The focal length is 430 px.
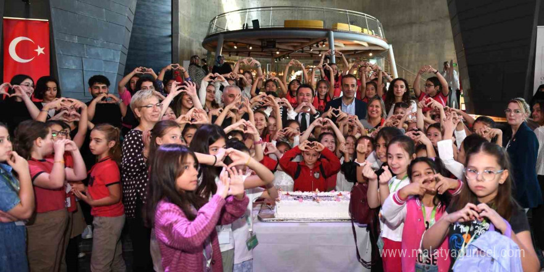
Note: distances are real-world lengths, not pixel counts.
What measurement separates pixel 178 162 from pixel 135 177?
1.34 metres

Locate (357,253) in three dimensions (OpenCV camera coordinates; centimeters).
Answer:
(64, 88, 321)

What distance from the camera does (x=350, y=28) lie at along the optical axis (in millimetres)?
13328

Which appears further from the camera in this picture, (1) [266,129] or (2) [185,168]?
(1) [266,129]

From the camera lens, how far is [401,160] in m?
3.00

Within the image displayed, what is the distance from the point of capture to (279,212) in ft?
11.0

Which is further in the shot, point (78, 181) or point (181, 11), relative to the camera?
point (181, 11)

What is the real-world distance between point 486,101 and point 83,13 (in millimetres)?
7579

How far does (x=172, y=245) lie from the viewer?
2.17 m

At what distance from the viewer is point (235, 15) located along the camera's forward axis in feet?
51.8

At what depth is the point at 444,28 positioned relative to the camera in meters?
19.1

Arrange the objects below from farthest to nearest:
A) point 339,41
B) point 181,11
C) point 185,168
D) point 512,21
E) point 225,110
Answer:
1. point 181,11
2. point 339,41
3. point 512,21
4. point 225,110
5. point 185,168

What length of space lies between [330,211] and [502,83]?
625cm

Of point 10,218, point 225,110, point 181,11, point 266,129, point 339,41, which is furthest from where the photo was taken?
point 181,11

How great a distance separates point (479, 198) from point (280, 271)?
165cm

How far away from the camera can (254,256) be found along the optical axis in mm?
3273

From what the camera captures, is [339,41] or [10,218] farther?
[339,41]

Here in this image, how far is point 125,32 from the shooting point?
7.51 meters

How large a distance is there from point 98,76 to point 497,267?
4.71 m

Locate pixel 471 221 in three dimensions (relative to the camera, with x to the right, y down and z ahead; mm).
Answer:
(1030, 438, 2195)

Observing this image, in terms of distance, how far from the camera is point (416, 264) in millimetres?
2645

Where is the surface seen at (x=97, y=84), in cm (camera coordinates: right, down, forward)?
(-211, -62, 514)

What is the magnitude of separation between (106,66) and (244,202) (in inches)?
217
